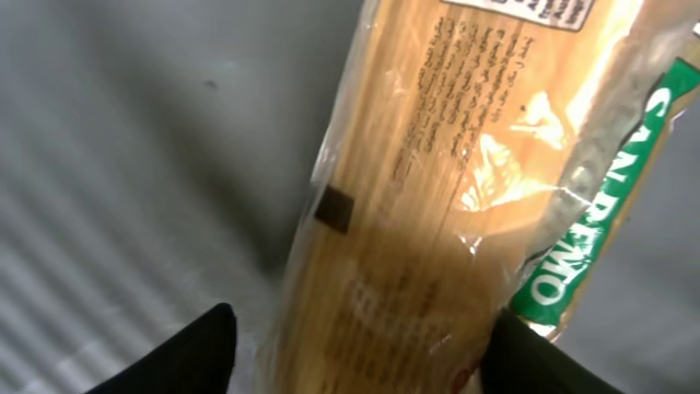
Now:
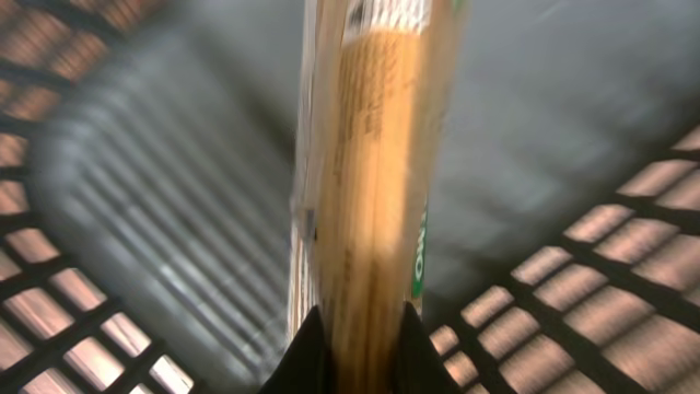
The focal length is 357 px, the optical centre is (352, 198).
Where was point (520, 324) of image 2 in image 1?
out of view
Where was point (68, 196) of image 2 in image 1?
out of view
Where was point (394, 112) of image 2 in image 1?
moved
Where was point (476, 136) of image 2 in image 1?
hidden
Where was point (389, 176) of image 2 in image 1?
moved
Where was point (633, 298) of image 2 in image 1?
out of view
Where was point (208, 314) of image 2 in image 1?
out of view
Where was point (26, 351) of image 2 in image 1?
out of view
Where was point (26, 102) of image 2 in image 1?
out of view
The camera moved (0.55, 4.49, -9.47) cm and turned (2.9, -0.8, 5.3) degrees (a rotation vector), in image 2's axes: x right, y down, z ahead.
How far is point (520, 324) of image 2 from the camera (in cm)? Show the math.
Match in image 1: out of view, so can't triangulate
Depth by eye ≈ 16.9 cm
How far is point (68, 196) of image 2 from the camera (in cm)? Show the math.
Match in image 1: out of view, so can't triangulate
Depth by eye ≈ 20.3 cm
